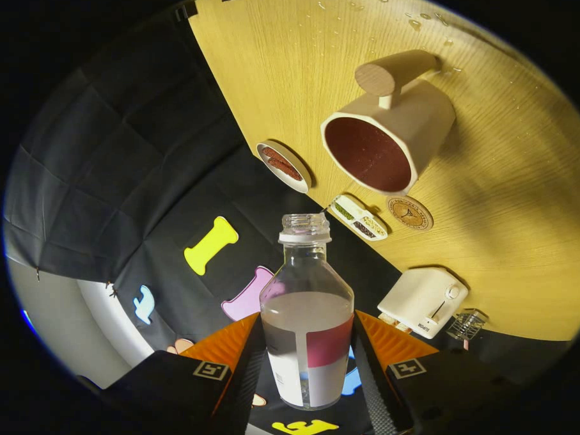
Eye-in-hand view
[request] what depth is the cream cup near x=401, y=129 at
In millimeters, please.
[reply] 91
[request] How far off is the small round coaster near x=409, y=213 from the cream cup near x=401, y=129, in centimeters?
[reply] 27.9
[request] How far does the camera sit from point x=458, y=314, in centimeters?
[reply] 42.3
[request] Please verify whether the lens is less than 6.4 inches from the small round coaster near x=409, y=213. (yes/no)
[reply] no
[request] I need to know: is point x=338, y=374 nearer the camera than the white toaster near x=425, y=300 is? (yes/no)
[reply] yes
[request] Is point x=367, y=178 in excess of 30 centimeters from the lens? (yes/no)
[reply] no
